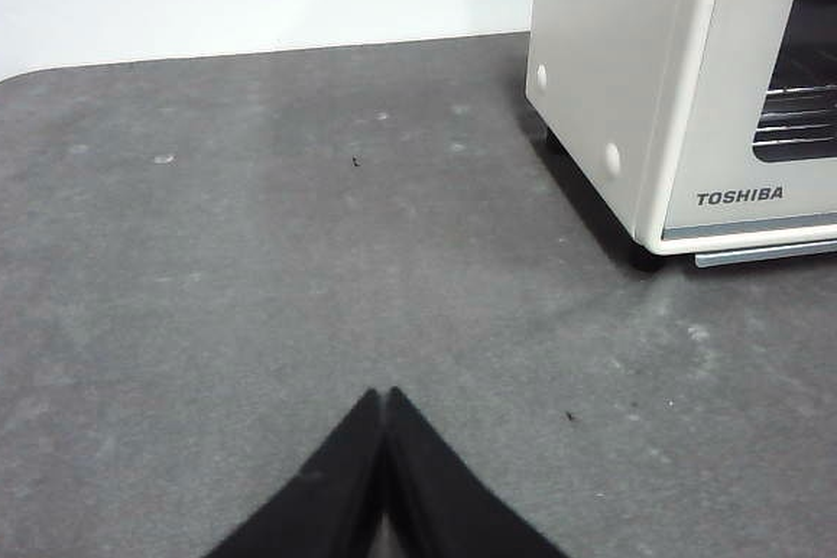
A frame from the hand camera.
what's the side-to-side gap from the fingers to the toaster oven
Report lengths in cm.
right 12 cm
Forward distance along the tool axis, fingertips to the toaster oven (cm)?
roughly 17 cm
